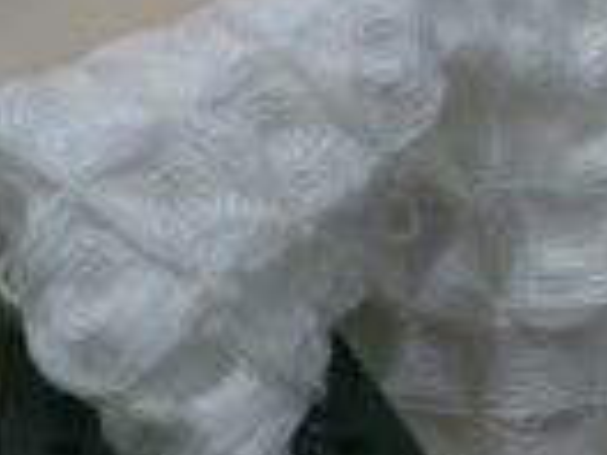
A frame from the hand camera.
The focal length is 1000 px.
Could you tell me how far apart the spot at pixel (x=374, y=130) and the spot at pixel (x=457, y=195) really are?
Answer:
16 millimeters
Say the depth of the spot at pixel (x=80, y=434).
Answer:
78 millimeters
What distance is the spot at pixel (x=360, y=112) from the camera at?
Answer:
87 millimeters
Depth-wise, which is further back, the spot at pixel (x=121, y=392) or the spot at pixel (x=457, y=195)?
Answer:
the spot at pixel (x=457, y=195)
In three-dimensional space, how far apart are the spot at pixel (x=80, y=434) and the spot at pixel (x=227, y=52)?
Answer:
34 millimeters
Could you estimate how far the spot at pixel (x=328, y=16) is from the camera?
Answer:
89 millimeters
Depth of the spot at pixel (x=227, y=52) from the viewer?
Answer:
86 millimeters
